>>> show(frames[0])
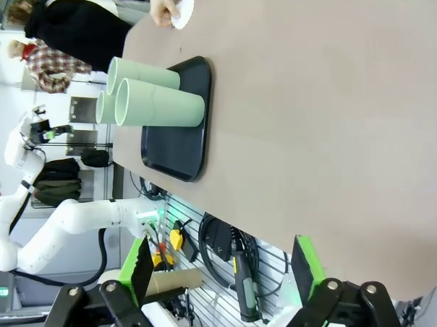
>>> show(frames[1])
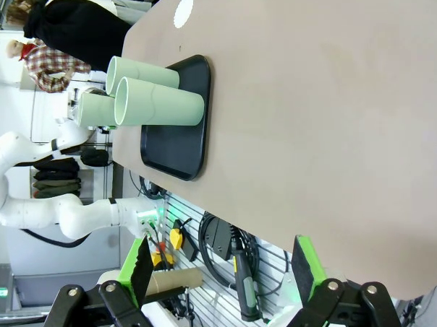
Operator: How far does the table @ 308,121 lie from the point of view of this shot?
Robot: 0.319 meters.
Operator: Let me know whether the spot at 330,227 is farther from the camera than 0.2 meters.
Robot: Yep.
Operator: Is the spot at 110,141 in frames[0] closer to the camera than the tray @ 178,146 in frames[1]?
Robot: Nope.
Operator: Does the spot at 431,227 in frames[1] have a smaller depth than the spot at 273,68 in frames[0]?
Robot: Yep.
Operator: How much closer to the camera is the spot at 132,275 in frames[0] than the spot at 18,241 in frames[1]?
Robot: 3.193 meters.
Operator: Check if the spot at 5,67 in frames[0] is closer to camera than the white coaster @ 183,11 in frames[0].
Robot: Nope.
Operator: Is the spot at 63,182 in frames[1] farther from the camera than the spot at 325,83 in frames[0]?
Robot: Yep.
